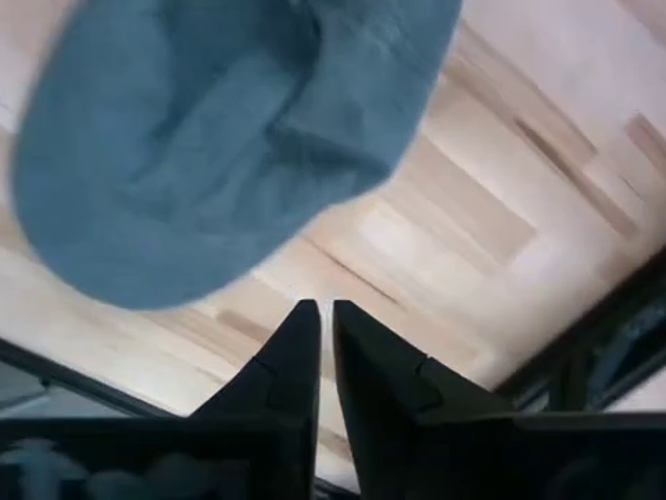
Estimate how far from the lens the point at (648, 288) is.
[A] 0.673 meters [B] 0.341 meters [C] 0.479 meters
[B] 0.341 meters
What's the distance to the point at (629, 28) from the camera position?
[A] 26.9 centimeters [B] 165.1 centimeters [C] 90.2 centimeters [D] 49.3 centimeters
[A] 26.9 centimeters
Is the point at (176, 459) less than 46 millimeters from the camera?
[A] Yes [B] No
[A] Yes
